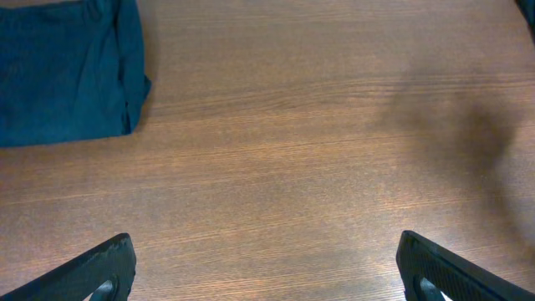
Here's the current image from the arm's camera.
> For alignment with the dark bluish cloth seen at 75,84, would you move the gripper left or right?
Looks like left.
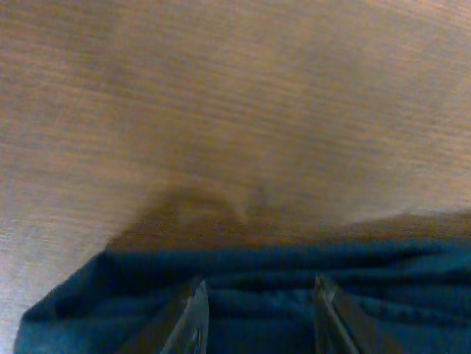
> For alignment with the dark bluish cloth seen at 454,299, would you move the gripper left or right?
Looks like right.
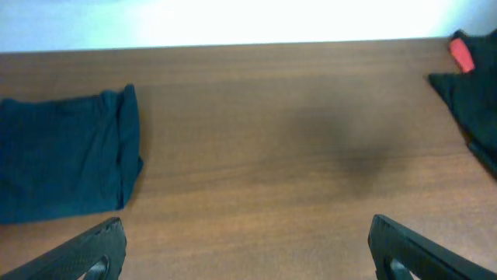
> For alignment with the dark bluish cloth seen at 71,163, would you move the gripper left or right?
Looks like left.
